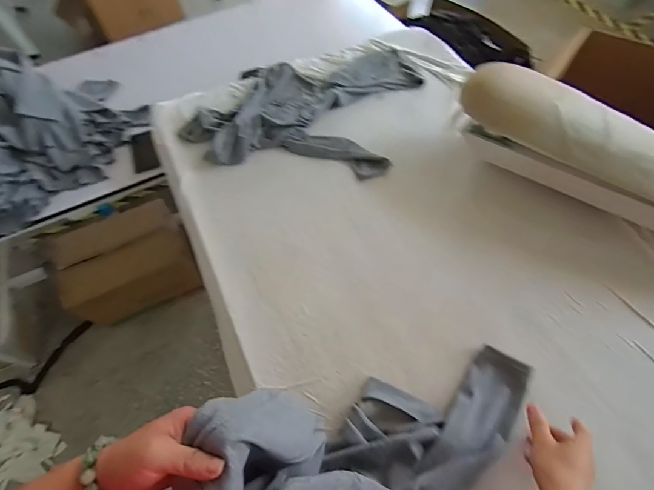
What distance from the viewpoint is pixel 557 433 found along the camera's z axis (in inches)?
18.83

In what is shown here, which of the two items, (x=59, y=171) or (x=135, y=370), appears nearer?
(x=59, y=171)

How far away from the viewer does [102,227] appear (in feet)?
5.24

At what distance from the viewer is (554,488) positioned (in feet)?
1.35

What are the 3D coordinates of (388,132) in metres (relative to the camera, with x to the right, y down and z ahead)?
(0.157, -0.285, 0.902)

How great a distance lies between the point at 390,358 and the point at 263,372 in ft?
0.74

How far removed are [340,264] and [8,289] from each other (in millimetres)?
1748

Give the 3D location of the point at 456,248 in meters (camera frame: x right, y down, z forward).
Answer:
(0.277, 0.007, 0.752)

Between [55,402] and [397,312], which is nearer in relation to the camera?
[397,312]

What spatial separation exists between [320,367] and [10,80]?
4.118 feet

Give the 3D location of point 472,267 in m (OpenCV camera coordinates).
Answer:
(0.305, 0.048, 0.734)

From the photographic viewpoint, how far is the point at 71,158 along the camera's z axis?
1.03 metres

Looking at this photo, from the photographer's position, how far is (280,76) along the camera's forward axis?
3.436 feet

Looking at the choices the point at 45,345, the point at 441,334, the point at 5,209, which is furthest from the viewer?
the point at 45,345

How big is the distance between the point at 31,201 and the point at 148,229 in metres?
0.65

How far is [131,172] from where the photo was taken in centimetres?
111.6

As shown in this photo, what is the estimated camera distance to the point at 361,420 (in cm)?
55.4

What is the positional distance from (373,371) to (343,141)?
1.852ft

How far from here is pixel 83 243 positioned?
5.057ft

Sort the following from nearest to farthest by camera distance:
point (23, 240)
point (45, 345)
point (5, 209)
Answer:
point (5, 209) → point (45, 345) → point (23, 240)

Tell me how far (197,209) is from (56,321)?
1441 mm

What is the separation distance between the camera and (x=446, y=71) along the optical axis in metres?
1.06

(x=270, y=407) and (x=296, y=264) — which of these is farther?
(x=296, y=264)
